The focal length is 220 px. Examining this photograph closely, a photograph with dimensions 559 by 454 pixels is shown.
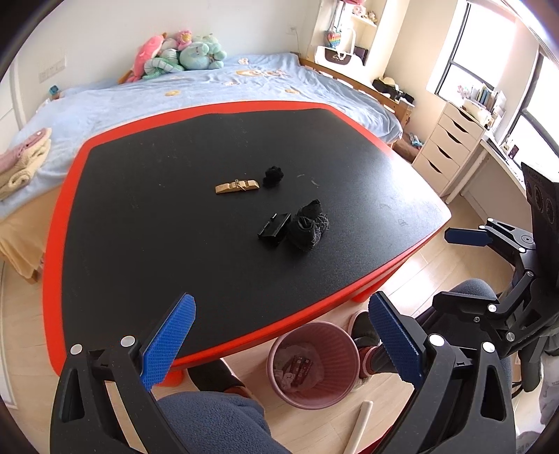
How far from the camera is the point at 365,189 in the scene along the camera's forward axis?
0.34 meters

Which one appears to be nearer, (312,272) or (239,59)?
(312,272)

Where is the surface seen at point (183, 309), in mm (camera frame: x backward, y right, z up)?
(-95, -49, -37)

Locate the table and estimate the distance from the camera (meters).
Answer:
(140, 244), 0.210 meters

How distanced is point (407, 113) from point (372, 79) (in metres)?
1.30

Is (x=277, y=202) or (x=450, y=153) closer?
(x=277, y=202)

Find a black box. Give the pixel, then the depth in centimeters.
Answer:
(275, 229), 24.0 centimeters

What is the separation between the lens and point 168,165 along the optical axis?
0.29 m

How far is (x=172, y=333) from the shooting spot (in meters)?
0.08

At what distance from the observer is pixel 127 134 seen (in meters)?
0.34

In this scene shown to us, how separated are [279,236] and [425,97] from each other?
7.722 feet

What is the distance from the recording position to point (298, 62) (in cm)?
124.3

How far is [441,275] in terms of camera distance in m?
0.89

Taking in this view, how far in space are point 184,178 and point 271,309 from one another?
22.0cm

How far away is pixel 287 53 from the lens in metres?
1.23

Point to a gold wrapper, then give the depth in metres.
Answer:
(238,186), 0.277 metres

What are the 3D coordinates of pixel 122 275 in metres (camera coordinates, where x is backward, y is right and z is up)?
(-0.184, -0.174, -0.043)

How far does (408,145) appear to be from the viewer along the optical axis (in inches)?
62.27

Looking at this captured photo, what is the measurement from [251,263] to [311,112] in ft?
1.55

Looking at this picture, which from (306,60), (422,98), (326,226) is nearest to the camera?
(326,226)
